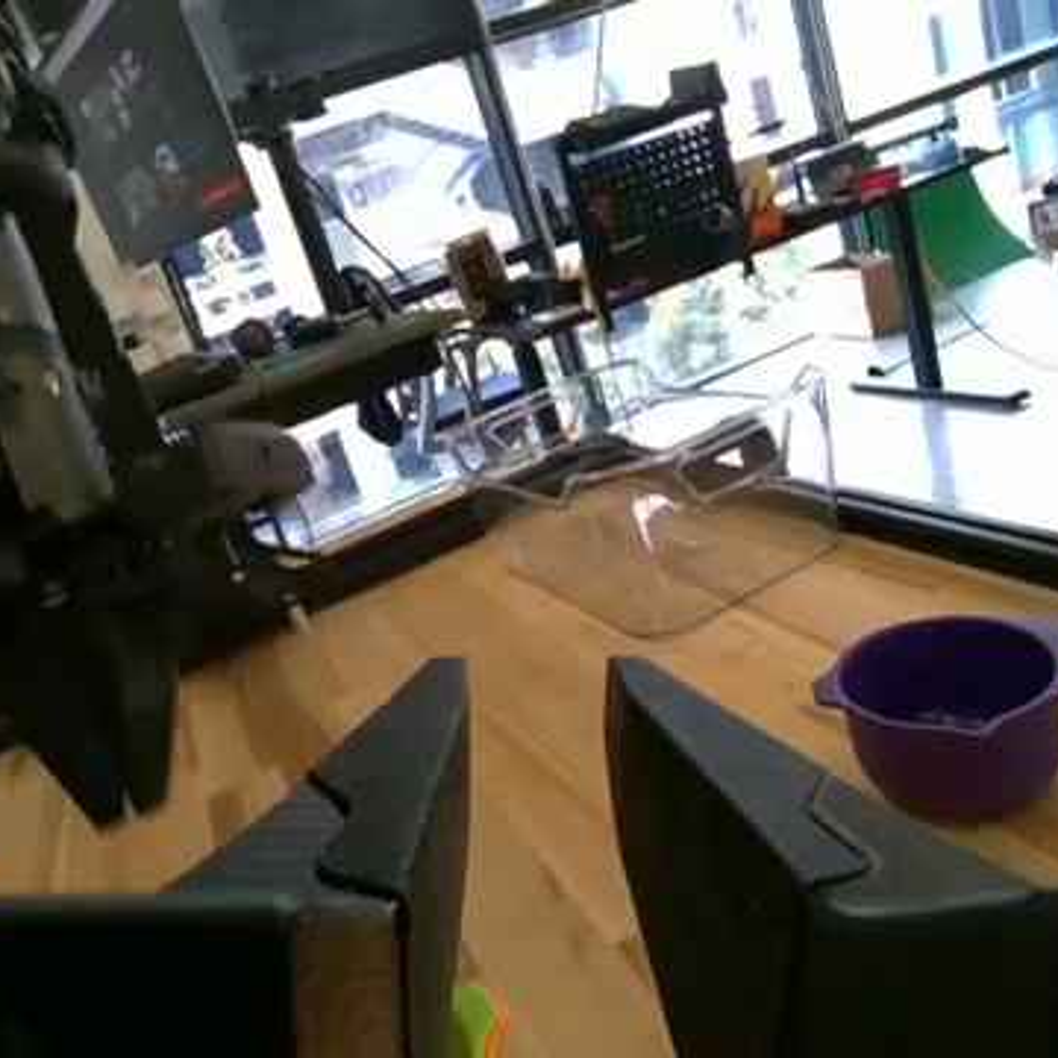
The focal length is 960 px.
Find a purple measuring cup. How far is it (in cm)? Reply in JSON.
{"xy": [950, 686], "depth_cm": 36.5}
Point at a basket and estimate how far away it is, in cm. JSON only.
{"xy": [650, 486], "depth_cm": 76.3}
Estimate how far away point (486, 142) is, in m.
3.57
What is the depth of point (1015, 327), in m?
3.56
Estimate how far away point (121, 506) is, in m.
0.26
